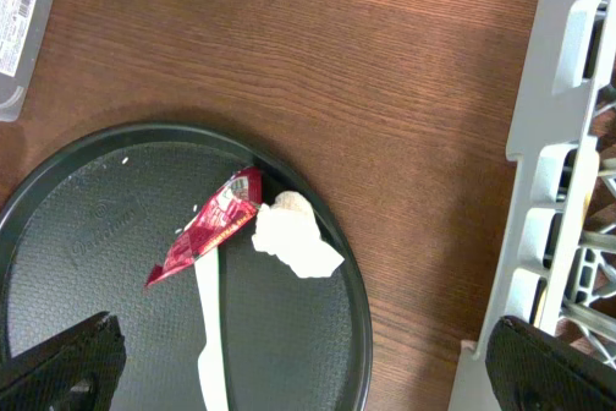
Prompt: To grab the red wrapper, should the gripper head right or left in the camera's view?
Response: Left

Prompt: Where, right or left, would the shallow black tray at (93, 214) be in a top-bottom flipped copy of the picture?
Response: Left

